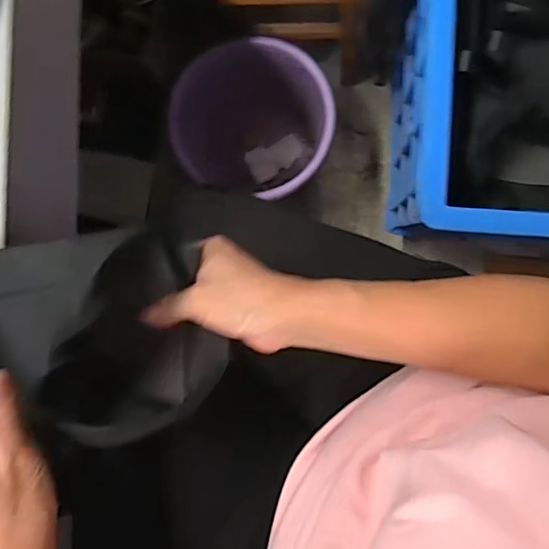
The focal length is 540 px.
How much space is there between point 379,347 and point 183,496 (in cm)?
23.7

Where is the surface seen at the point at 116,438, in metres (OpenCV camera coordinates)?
(-0.096, 0.098, 0.361)

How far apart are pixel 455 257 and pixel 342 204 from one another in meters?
0.255

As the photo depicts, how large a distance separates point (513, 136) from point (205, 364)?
0.422 m

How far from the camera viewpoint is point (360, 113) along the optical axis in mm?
1093

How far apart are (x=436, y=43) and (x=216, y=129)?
47.1 centimetres

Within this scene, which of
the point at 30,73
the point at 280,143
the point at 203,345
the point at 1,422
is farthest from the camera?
the point at 280,143

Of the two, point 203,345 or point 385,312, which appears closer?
point 385,312

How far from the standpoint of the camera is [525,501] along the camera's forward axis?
197mm

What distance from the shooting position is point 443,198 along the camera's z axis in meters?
0.539

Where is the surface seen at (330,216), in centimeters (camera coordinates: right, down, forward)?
(12.3, -12.6, 112.1)

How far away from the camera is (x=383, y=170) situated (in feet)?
3.605

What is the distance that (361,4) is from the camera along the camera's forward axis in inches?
39.57

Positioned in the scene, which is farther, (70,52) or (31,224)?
(70,52)

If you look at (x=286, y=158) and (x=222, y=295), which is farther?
(x=286, y=158)

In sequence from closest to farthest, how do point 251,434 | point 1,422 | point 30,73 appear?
point 1,422, point 30,73, point 251,434

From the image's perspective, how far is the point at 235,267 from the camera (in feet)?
1.272

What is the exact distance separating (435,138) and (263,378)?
298 millimetres

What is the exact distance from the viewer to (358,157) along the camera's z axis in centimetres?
112.4

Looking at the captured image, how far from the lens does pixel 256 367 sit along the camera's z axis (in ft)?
1.721

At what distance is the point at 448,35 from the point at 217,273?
1.201ft

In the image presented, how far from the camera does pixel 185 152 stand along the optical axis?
894 mm

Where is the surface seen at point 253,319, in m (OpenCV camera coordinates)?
(-0.013, 0.029, 0.386)
